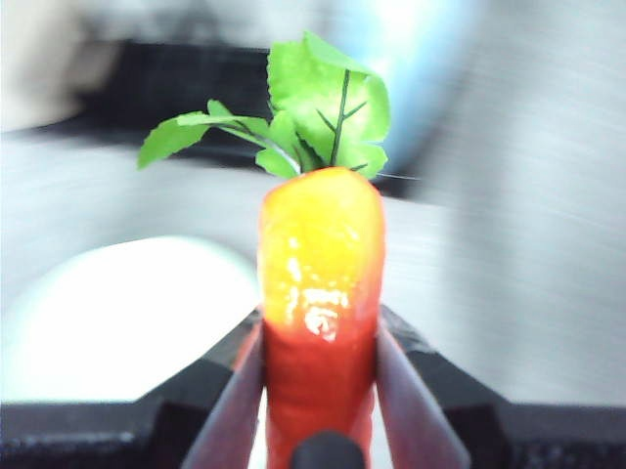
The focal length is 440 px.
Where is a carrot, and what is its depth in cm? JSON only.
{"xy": [323, 224], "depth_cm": 10.4}
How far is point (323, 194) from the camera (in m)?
0.11
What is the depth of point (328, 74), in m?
0.14
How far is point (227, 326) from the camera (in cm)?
30.1
